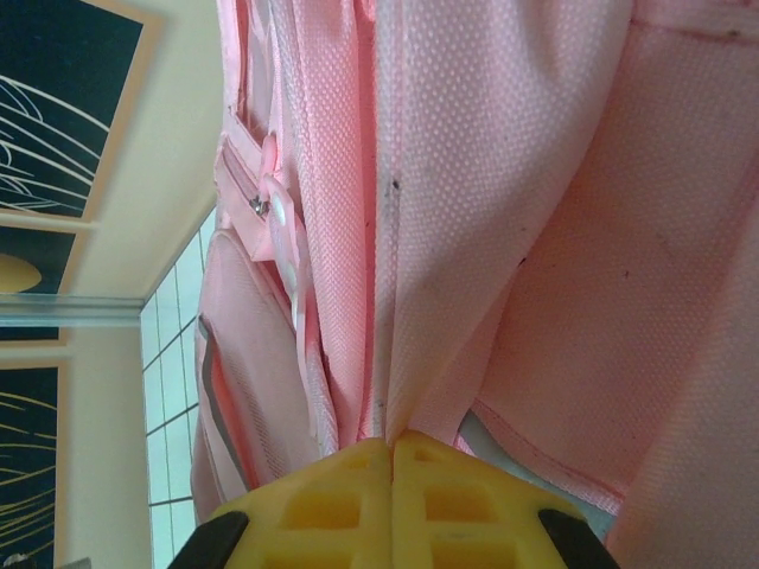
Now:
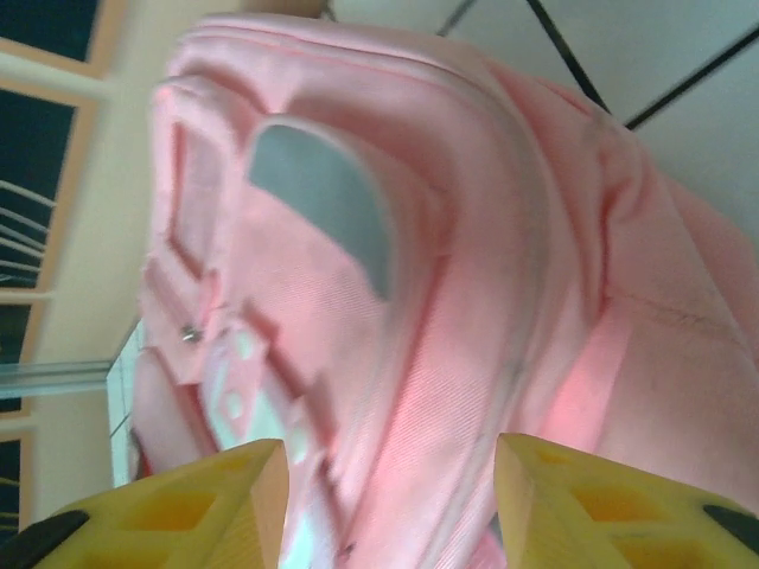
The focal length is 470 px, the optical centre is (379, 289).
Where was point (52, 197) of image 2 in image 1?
[108, 123]
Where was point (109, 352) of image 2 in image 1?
[143, 291]
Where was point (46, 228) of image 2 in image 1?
[97, 155]
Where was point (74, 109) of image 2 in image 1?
[141, 27]
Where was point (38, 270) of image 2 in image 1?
[85, 199]
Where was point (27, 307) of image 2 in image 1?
[71, 236]
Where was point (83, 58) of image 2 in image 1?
out of view
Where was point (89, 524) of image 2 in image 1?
on the gripper
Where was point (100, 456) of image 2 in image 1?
[132, 390]
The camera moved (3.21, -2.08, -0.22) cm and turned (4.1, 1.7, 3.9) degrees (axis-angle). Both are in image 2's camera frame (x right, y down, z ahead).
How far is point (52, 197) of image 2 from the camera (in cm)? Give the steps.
Same point in image 1: (108, 123)
Lens distortion: small
With the camera's turn undone = (108, 123) rotated by (-4.1, -1.7, -3.9) degrees = (86, 176)
Parallax in x = 86 - 52 = 34 px
Pixels from centre = 86 - 379 = -293 px
Depth = (focal length * move right - pixels from centre * move ahead) / parallax = (470 * 3.21 - (-293) * (-0.22)) / 34 = (1508.7 - 64.46) / 34 = 1444.24 / 34 = 42.5 cm
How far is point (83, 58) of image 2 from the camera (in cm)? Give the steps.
Same point in image 1: out of view, so can't triangulate
Depth: about 32.4 cm
